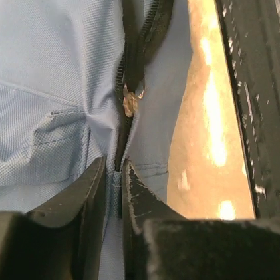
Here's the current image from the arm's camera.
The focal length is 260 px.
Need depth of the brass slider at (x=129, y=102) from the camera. 0.153 meters
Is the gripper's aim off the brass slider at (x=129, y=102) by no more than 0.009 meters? nope
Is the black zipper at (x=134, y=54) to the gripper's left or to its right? right
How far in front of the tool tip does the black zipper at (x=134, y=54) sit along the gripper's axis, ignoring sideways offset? 0.050 meters
